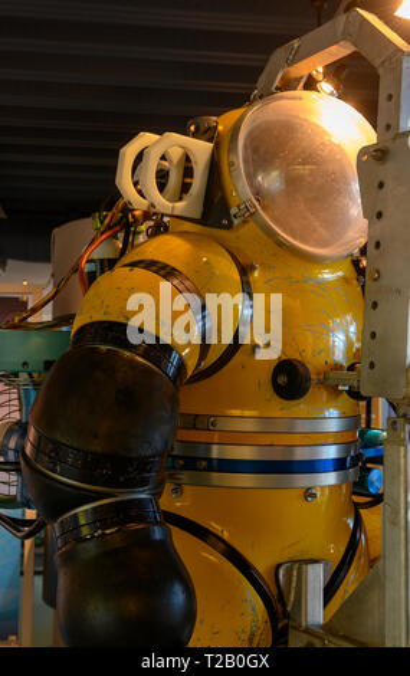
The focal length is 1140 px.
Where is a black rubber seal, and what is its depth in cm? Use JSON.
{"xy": [94, 465], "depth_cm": 274.5}
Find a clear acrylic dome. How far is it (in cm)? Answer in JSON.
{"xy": [305, 170], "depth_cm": 327.3}
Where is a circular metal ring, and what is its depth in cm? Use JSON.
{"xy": [268, 423], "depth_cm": 319.1}
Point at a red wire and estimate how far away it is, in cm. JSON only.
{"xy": [89, 252], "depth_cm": 357.2}
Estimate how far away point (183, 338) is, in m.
2.938
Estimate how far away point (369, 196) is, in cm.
297.9
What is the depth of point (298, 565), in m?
3.159
